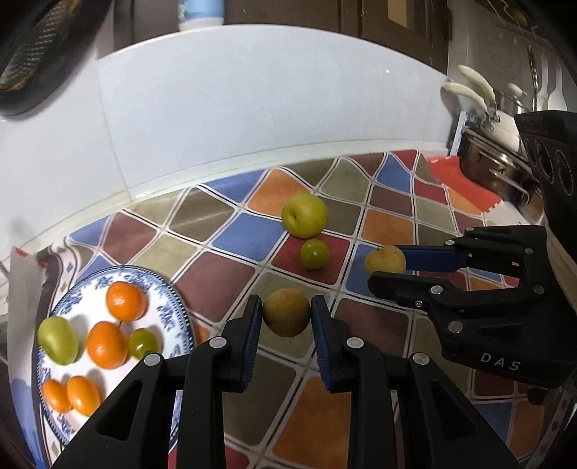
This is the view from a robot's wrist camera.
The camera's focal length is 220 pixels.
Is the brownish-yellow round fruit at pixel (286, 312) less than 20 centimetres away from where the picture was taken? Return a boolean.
True
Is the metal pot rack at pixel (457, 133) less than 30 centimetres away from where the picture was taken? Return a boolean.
False
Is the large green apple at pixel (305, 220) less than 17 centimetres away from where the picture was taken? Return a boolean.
False
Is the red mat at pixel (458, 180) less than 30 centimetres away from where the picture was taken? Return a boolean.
False
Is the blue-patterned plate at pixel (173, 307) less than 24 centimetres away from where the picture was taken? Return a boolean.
True
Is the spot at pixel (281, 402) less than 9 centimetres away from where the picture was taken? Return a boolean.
False
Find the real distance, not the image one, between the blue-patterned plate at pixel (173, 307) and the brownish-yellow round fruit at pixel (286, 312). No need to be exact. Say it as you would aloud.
Twelve centimetres.
